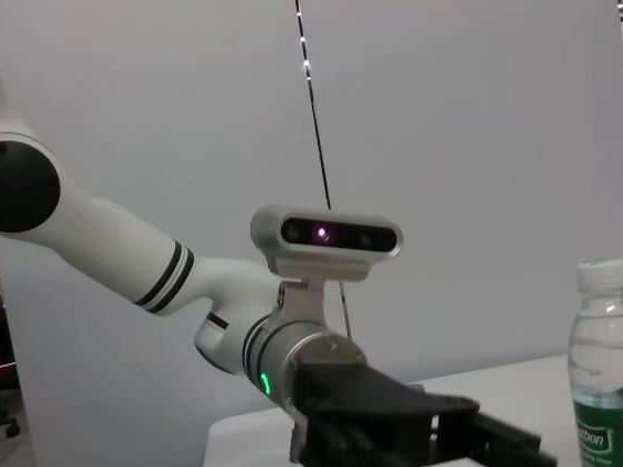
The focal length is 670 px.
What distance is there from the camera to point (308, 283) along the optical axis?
1.623 feet

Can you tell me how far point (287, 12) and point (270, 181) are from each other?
211mm

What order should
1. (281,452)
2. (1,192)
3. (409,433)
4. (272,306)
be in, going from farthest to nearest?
(281,452), (272,306), (1,192), (409,433)

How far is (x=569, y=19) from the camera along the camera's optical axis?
2.818 ft

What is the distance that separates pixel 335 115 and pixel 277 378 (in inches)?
19.00

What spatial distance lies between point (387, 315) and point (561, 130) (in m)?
0.329

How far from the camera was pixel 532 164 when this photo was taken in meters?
0.870

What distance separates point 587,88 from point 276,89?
1.312ft

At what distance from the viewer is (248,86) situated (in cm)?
84.5

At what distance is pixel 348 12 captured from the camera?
0.846 meters

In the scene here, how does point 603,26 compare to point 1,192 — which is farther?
point 603,26

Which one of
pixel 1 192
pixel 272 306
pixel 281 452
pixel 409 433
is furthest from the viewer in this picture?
pixel 281 452

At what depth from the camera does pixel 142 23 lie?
2.740 ft

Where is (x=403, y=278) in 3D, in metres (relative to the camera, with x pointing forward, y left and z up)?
(0.873, -0.120, -0.059)

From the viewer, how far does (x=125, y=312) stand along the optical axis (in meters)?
0.840

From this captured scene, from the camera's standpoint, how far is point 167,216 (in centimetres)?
84.8

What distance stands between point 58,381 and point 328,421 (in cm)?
59.3

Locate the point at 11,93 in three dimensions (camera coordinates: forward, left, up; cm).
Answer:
(83.0, 36.6, 17.2)

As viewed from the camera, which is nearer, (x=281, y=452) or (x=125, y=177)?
(x=281, y=452)

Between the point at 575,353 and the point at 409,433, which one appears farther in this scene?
the point at 575,353

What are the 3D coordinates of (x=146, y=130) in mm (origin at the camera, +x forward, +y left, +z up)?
(841, 206, 129)

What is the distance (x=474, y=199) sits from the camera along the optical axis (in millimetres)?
870

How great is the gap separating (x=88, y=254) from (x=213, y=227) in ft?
1.167
